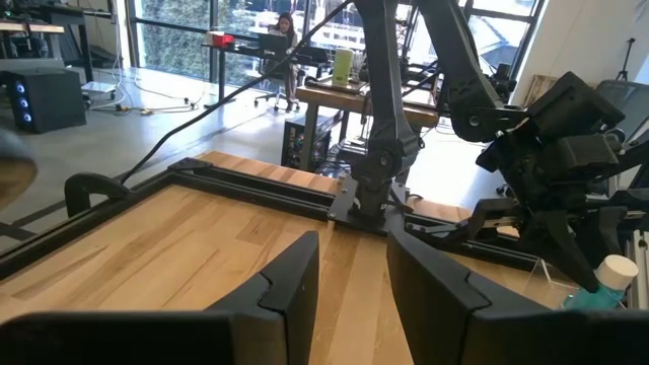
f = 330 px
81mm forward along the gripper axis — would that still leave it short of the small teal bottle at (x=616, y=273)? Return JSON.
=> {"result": true}
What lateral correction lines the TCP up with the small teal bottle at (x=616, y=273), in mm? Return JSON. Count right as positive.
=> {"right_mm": 235}
